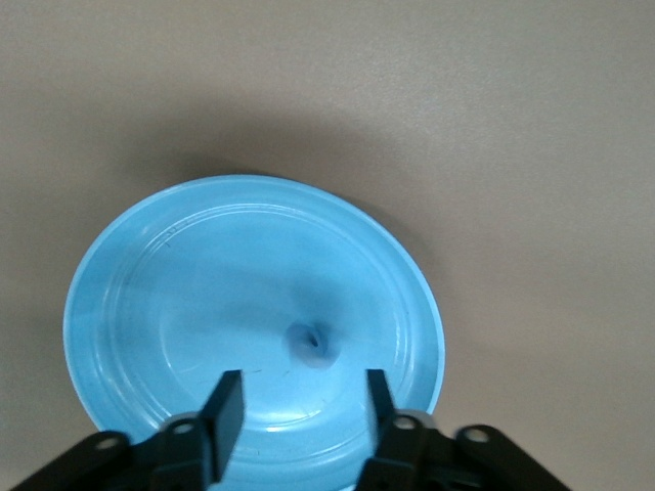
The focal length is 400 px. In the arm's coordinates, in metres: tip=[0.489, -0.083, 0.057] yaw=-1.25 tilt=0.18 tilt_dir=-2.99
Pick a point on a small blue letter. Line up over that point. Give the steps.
Small blue letter: pixel (311, 343)
Where the gripper would land: (312, 325)
Gap right in the image ≈ -0.001 m
Gap up in the image ≈ -0.011 m
Image right, in the arm's axes = (cos(yaw), sin(yaw)) = (cos(-1.25), sin(-1.25)) = (0.315, -0.949)
Image up, in the arm's axes = (-sin(yaw), cos(yaw)) = (0.949, 0.315)
Move = gap right * image right + gap up * image up = -0.001 * (0.315, -0.949) + (-0.011) * (0.949, 0.315) = (-0.011, -0.003) m
Goal = tip + move = (0.489, -0.083) + (-0.011, -0.003) = (0.478, -0.086) m
Distance to move = sqrt((-0.011)^2 + (-0.003)^2) = 0.011 m
Lined up to begin with (within 0.02 m)? 0.011 < 0.02, so yes
